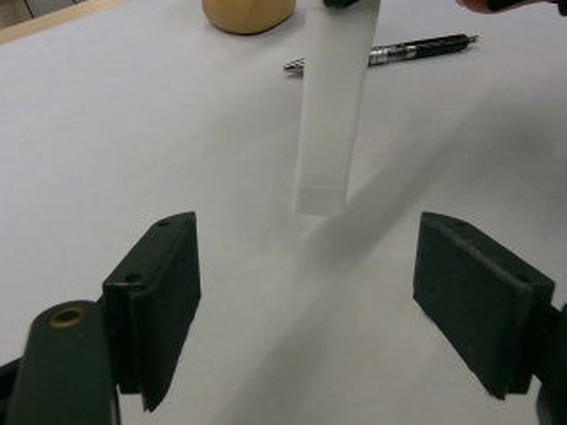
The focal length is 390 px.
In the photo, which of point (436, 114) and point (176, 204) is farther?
point (436, 114)

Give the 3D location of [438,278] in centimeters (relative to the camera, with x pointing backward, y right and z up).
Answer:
(-9.2, 3.7, -1.6)

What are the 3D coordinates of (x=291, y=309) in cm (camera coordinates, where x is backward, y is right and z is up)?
(-15.7, 0.3, -3.9)

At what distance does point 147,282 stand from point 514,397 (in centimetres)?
13.3

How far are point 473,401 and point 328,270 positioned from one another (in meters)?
0.071

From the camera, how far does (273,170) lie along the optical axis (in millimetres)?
213

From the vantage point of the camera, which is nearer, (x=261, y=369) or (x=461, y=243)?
(x=461, y=243)

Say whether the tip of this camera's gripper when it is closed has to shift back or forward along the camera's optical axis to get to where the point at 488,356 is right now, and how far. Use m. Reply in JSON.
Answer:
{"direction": "back", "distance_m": 0.038}

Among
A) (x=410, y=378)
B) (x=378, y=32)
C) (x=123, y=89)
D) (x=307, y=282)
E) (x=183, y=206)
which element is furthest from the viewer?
(x=378, y=32)

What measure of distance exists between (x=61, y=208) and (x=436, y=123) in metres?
0.221

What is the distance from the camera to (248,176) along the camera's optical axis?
0.689 feet

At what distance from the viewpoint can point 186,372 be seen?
14.0 cm

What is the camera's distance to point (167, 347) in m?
0.070

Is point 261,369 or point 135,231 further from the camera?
point 135,231

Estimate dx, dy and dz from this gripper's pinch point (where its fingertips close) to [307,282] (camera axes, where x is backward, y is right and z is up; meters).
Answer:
(-0.052, 0.003, -0.022)

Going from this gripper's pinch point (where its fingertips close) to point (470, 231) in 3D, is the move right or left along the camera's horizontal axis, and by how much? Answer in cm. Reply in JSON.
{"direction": "right", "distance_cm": 3.5}

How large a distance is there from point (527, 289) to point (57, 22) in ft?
1.581

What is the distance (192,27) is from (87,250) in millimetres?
244

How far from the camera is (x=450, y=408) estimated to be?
131 millimetres

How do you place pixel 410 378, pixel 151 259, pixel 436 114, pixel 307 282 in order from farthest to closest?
pixel 436 114
pixel 307 282
pixel 410 378
pixel 151 259

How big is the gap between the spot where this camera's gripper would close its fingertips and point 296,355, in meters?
0.055

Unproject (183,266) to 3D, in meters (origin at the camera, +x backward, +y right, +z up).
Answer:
(-0.083, -0.022, -0.012)

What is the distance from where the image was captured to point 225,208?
0.638 feet

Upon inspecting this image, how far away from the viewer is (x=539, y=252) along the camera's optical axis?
17.4 centimetres

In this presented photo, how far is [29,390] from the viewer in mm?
47

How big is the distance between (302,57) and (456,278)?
252mm

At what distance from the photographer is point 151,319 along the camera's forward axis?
0.208ft
